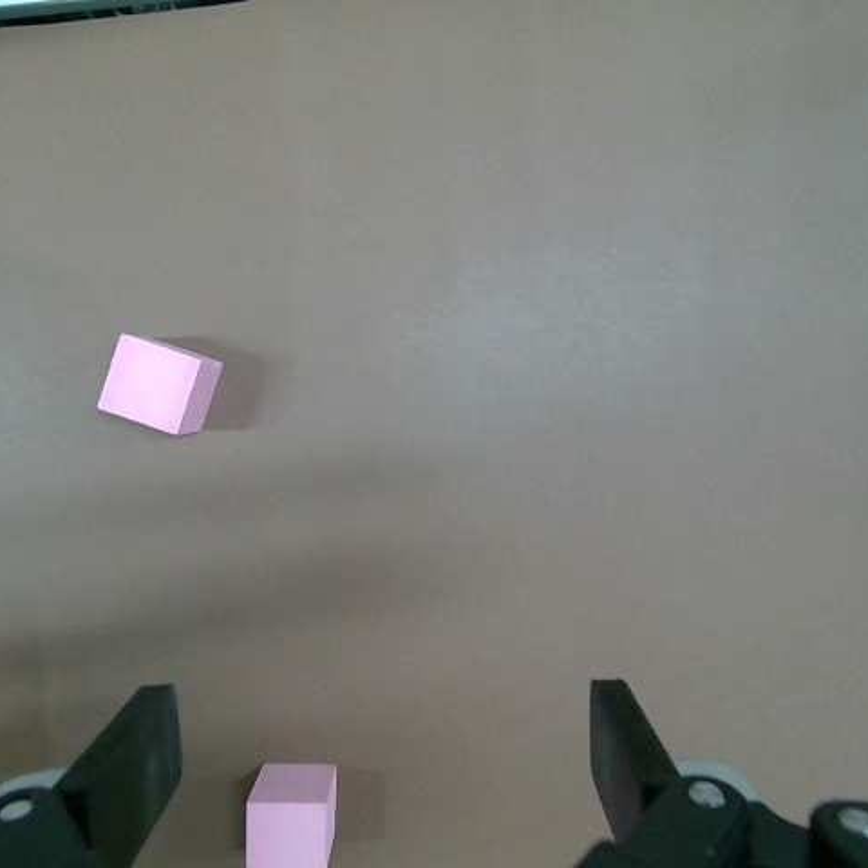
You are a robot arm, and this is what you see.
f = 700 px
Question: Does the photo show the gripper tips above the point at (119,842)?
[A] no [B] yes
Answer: B

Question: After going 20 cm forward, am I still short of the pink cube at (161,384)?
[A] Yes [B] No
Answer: A

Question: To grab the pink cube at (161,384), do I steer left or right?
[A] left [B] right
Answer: A

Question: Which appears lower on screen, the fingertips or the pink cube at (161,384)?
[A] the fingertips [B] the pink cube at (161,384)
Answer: A

